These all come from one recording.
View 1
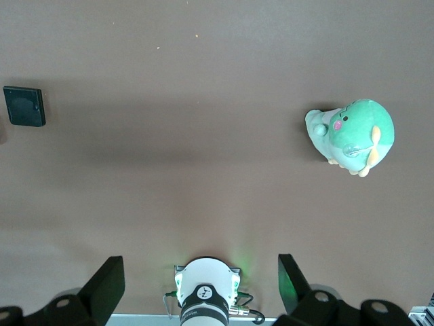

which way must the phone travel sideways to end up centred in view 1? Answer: right
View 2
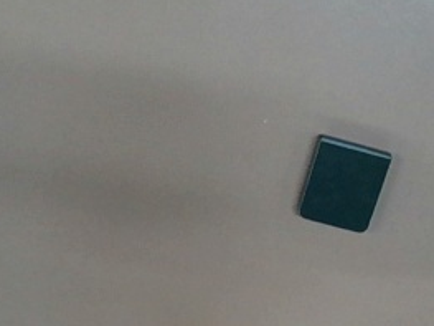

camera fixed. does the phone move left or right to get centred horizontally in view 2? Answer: left
